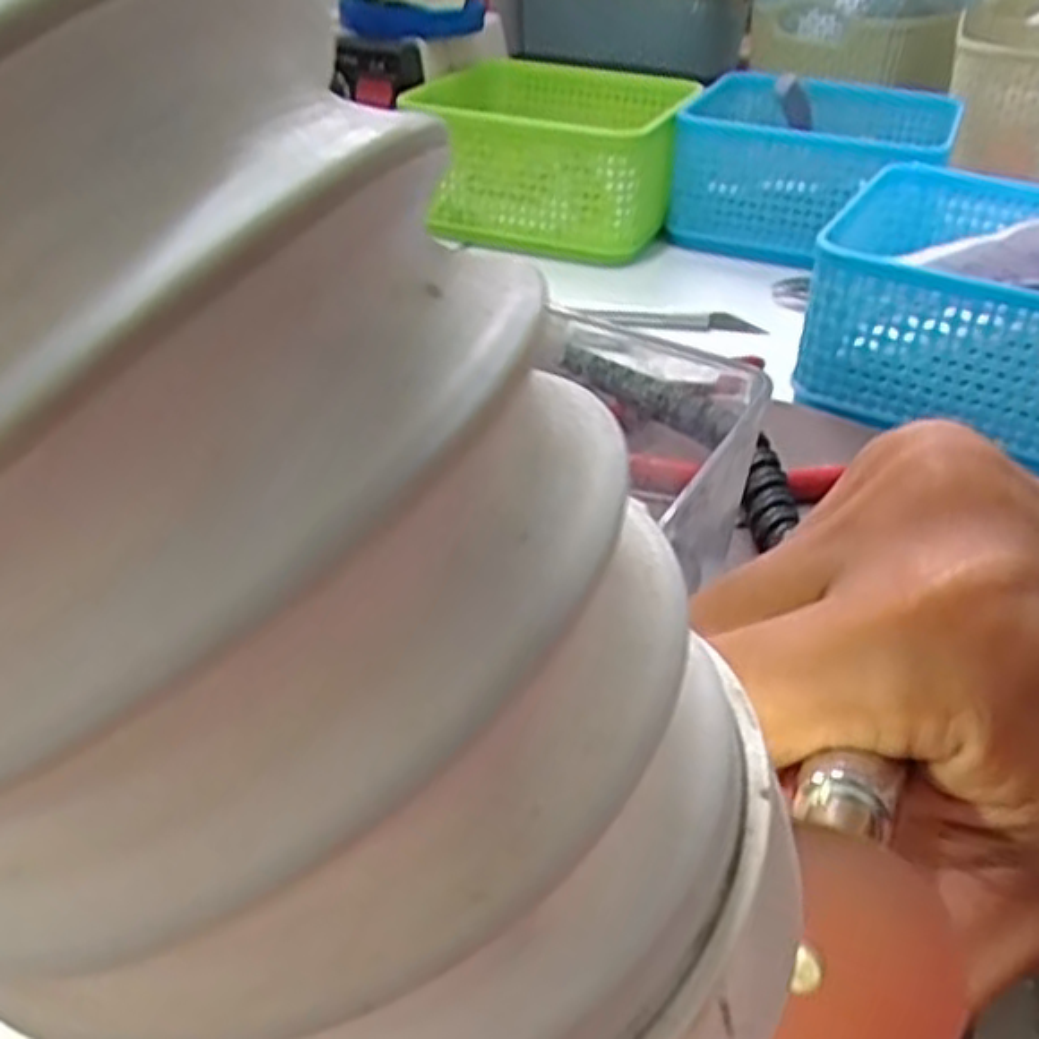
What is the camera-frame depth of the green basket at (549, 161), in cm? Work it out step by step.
Edge pixels: (397, 106), (673, 138)
Physical size across the line of sight ≈ 14.5 cm
Size in the image = √((673 − 397)² + (138 − 106)²) = 278 px
Focal length ≈ 1110 px
Depth = focal length × physical size ÷ size in the image = 1110 × 14.5 ÷ 278 = 57.9 cm
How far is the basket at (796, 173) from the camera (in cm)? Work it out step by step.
Edge pixels: (671, 156), (950, 156)
Physical size across the line of sight ≈ 14.5 cm
Size in the image = 950 − 671 = 279 px
Depth = focal length × physical size ÷ size in the image = 1110 × 14.5 ÷ 279 = 57.7 cm
